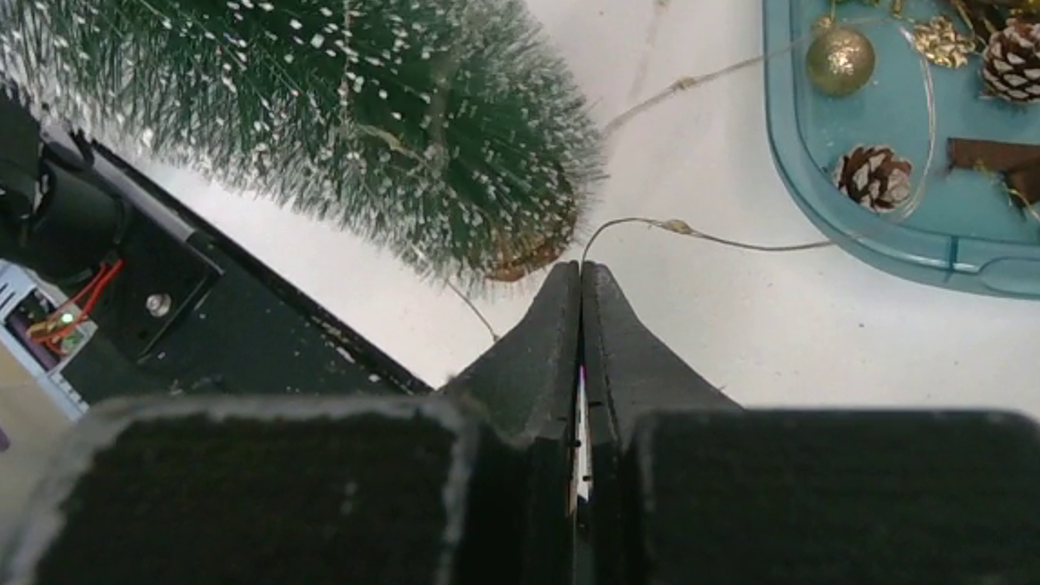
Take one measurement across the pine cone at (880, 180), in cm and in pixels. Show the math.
True size ≈ 3.7 cm
Endpoints: (845, 156), (906, 199)
Apparent size = √((906 − 845)² + (199 − 156)²) = 75 px
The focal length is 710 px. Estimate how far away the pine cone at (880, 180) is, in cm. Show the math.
Distance from the camera = focal length × true size ÷ apparent size = 710 × 3.7 ÷ 75 = 35.0 cm
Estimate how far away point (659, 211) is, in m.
0.41
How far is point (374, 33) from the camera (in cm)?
17.0
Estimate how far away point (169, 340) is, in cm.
43.7
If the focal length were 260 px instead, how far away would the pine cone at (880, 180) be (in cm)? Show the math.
Distance from the camera = focal length × true size ÷ apparent size = 260 × 3.7 ÷ 75 = 12.8 cm
